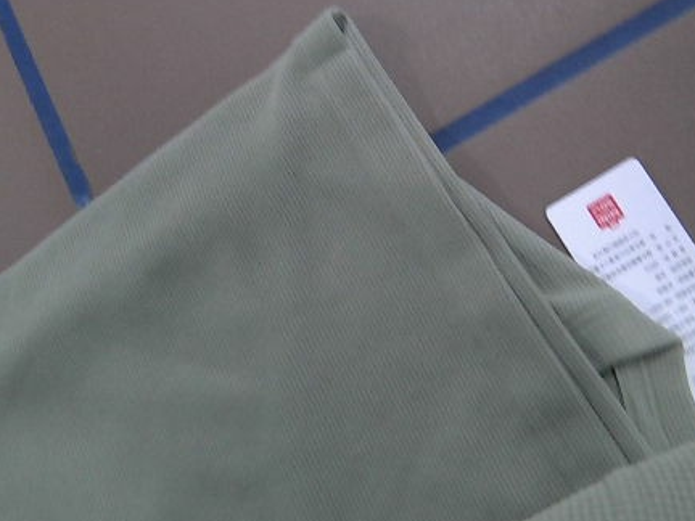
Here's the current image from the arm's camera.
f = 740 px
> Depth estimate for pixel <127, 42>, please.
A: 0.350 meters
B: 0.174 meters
A: 0.350 meters
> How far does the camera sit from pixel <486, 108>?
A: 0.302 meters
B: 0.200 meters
A: 0.302 meters
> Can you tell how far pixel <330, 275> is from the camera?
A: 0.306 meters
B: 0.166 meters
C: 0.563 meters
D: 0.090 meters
A: 0.306 meters
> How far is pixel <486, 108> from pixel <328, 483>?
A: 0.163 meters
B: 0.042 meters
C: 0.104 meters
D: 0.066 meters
A: 0.163 meters
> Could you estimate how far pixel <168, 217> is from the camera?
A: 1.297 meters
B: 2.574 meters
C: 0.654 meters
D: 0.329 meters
D: 0.329 meters
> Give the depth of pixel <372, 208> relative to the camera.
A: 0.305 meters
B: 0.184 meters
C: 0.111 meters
A: 0.305 meters
